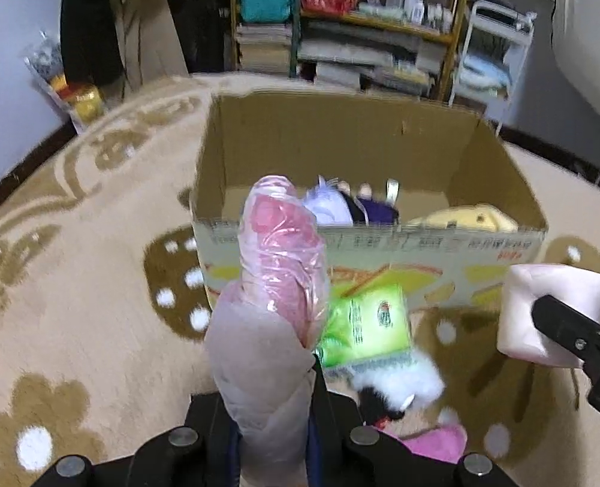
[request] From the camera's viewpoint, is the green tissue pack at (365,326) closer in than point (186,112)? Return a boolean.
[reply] True
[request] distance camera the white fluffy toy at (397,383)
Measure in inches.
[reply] The white fluffy toy at (397,383) sits about 8.5 inches away.
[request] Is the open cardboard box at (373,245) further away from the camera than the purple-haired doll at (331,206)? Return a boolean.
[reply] False
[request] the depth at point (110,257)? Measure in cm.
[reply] About 29.9 centimeters from the camera.
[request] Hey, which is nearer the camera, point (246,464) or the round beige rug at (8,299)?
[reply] I'd say point (246,464).
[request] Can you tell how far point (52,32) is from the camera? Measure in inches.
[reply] Maybe 33.1 inches.
